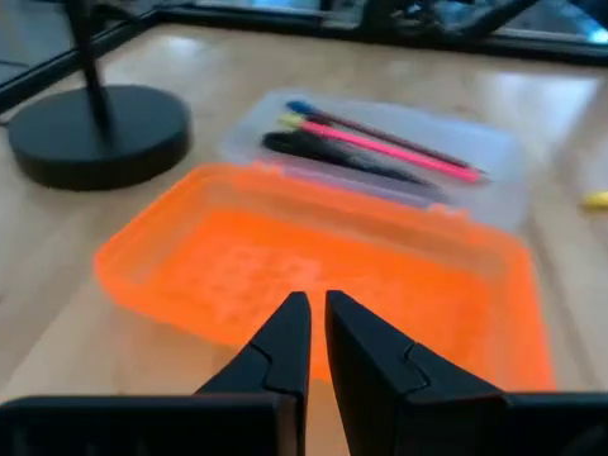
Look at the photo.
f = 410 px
Comparing the spot at (266, 332) with the panel at (324, 269), the nearer to the camera is the spot at (266, 332).
The estimated distance from the spot at (465, 158) to the panel at (324, 269) is 184 mm.
From the camera, the spot at (343, 174) is more distant than the spot at (426, 369) by 254 mm.
Looking through the camera, the spot at (65, 291) is about 229 mm away.
When the spot at (189, 213) and the spot at (465, 158) are compared by camera distance, the farther is the spot at (465, 158).
In this image, the depth of the spot at (176, 57) is roughly 550 mm.
The actual distance between the spot at (266, 332) and the spot at (189, 213) is close to 212 mm.
